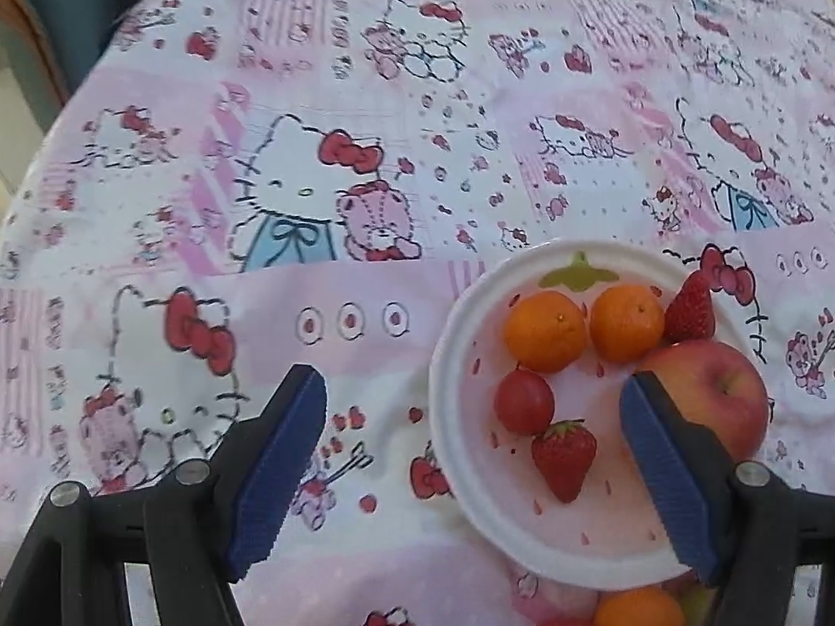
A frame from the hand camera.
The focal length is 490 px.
Based on real dimensions, which is larger, the orange seen at [544, 328] or the small red tomato seen at [522, 399]? Format: JSON
=> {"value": "orange"}
which way would the orange seen at [544, 328] have to go, left or right, to be in the middle of the frame horizontally? Format: JSON
=> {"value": "left"}
